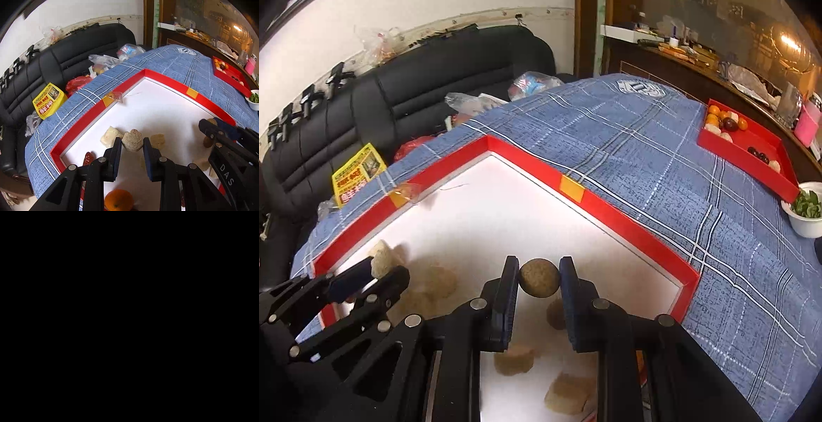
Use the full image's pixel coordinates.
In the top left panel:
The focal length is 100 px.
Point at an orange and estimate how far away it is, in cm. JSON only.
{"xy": [119, 200], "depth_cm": 7.5}
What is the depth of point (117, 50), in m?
0.88
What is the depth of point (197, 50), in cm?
55.1
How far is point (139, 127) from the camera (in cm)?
15.7
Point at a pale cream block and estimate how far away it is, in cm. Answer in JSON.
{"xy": [110, 136], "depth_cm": 12.4}
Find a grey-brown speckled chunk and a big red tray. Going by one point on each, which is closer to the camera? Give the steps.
Grey-brown speckled chunk: pixel (132, 141), depth ~ 10.9 cm
Big red tray: pixel (97, 112), depth ~ 15.9 cm
Depths: 10.9 < 15.9
Answer: grey-brown speckled chunk
